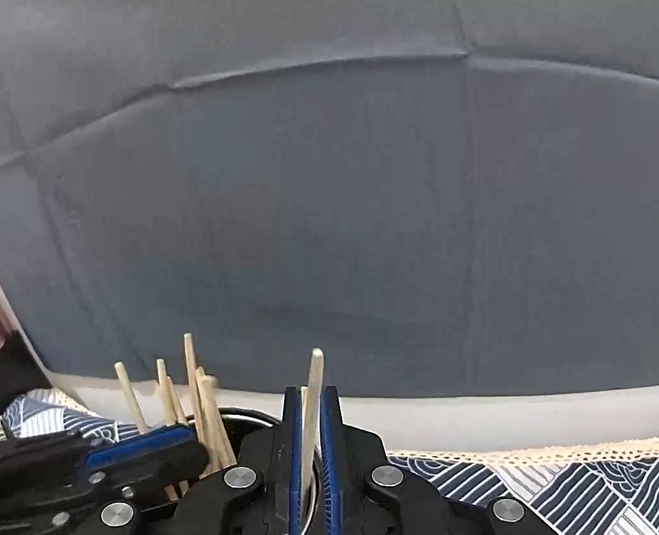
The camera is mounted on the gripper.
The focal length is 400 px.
If you measured straight from point <301, 45> to point <320, 177> with a ruler, what would you get?
A: 3.8 inches
B: 2.6 inches
A
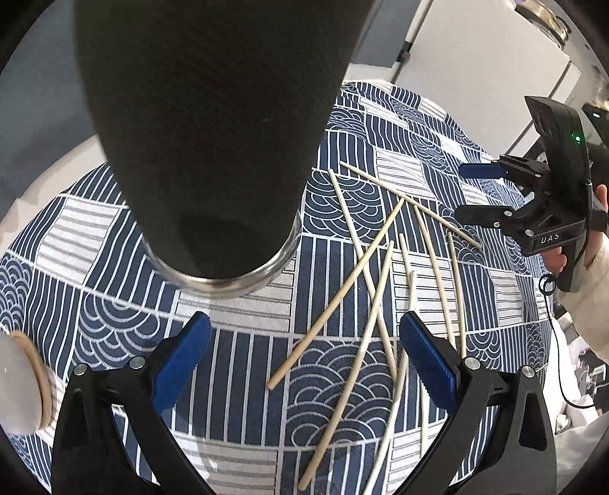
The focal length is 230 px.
If you measured straight from point <302, 435> to point <438, 131> with a ruler, what would you get?
A: 40.5 inches
B: 20.0 inches
B
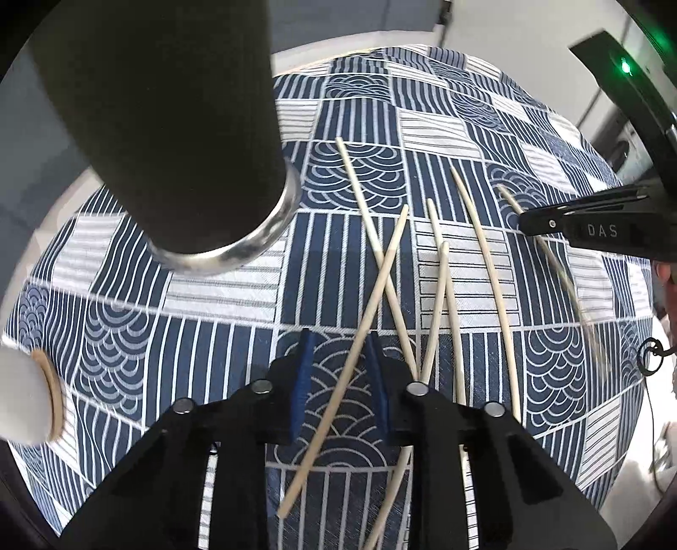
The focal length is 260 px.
If you measured straight from point <277, 392> to point <202, 145> with a ruler, what would you get?
A: 5.2 inches
B: 10.2 inches
C: 3.7 inches
D: 7.3 inches
C
